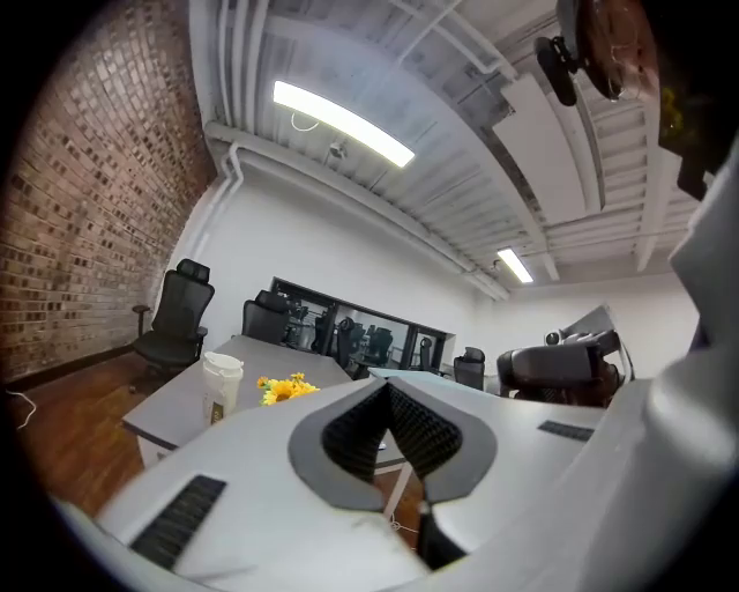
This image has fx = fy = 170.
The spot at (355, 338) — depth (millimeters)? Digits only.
2706
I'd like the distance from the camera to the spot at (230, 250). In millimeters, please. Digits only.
1637
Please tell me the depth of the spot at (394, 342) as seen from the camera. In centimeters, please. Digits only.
311.0
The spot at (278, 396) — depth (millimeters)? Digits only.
334
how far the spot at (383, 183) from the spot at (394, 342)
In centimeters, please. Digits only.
261.2
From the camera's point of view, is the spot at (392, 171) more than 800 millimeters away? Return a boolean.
true
